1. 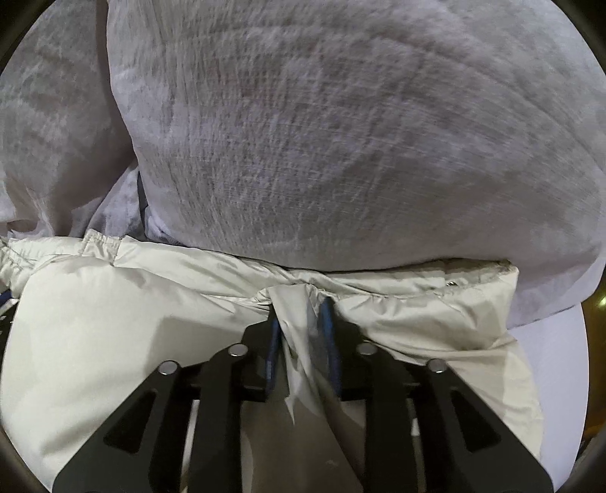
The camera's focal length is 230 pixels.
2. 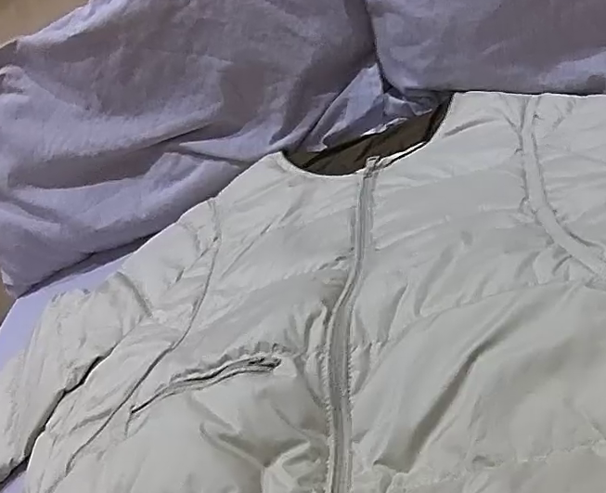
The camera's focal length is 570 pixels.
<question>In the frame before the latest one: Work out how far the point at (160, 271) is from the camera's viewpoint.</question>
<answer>About 5.0 in.</answer>
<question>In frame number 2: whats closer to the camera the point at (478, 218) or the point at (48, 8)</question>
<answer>The point at (478, 218).</answer>
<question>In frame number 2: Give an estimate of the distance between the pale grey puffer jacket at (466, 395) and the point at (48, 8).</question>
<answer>About 32.2 in.</answer>
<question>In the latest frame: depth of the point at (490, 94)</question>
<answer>About 21.8 in.</answer>
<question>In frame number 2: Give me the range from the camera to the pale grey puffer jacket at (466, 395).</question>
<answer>About 10.5 in.</answer>
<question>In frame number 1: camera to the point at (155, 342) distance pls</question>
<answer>About 3.9 in.</answer>
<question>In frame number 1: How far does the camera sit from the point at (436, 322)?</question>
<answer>About 4.0 in.</answer>
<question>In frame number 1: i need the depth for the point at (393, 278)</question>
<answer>About 4.7 in.</answer>
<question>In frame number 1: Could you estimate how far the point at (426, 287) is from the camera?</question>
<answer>About 4.6 in.</answer>
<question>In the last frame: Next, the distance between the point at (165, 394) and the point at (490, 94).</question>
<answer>About 16.5 in.</answer>
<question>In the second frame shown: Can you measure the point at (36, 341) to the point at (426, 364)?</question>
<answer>About 18.3 in.</answer>
